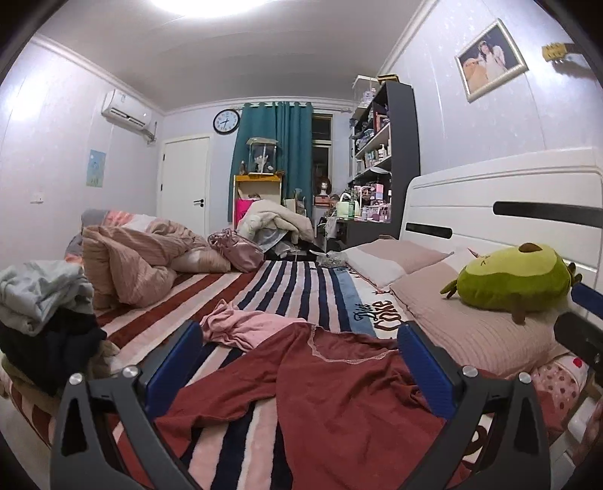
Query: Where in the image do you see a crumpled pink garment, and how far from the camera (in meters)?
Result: (245, 328), 0.54 m
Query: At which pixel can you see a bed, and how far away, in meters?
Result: (302, 287), 1.02 m
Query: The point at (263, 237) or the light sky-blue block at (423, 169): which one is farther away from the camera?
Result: This photo doesn't show any light sky-blue block.
